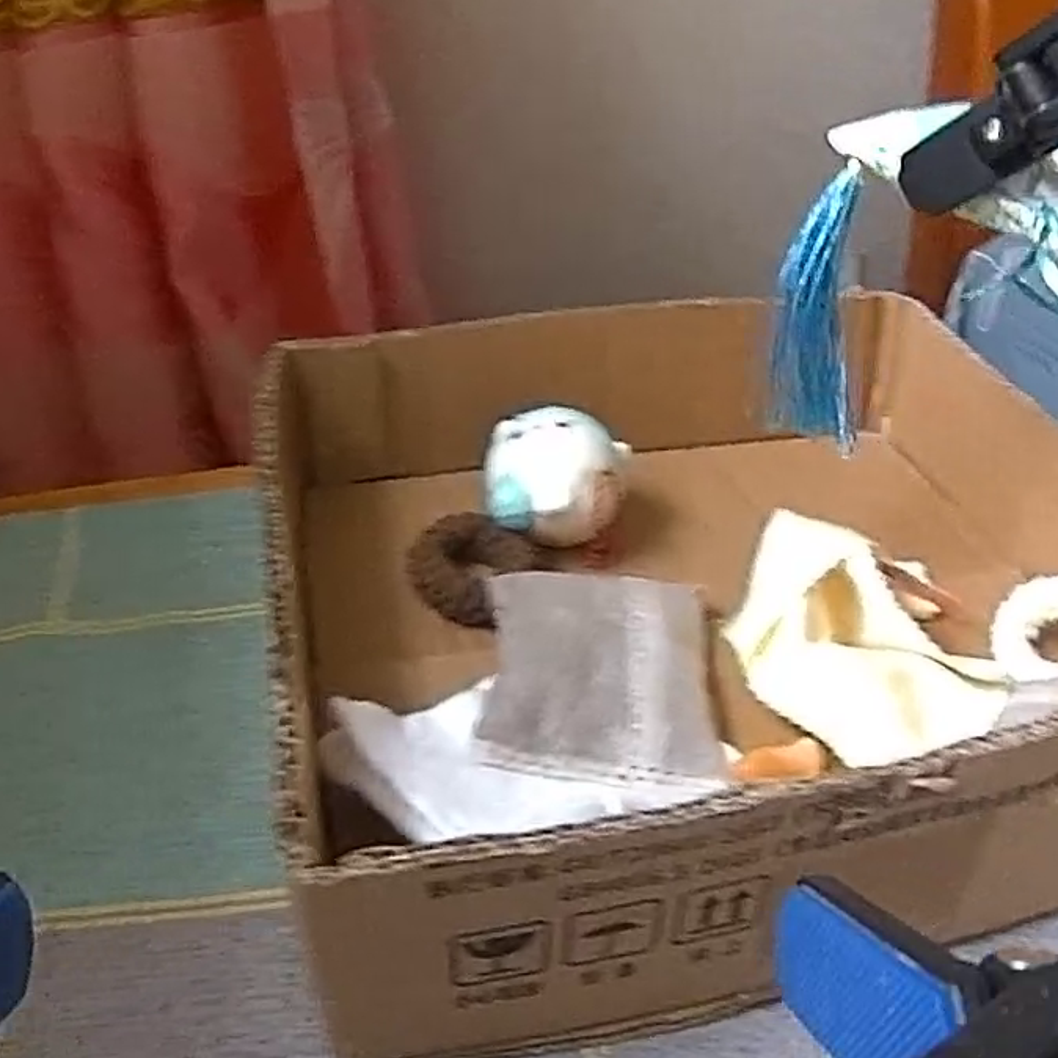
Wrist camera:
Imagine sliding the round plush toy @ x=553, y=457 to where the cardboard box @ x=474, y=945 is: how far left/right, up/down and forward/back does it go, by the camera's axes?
left: 33 millimeters, down: 117 millimeters and back: 140 millimeters
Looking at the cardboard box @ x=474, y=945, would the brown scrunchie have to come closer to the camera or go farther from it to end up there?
closer
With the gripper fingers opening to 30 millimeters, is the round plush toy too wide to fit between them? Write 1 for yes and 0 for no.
1
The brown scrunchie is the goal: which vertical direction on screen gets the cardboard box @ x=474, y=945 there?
up
